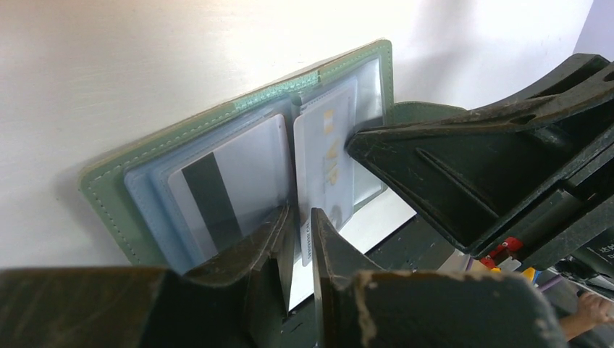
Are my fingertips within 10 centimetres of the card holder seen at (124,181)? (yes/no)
Yes.
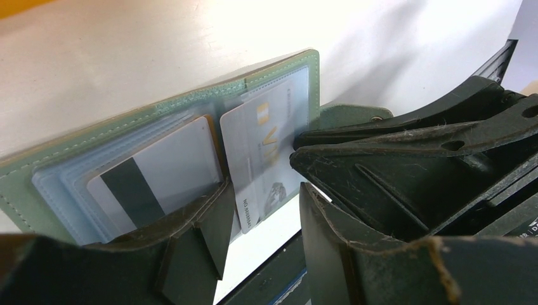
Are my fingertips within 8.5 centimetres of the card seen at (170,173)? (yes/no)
Yes.
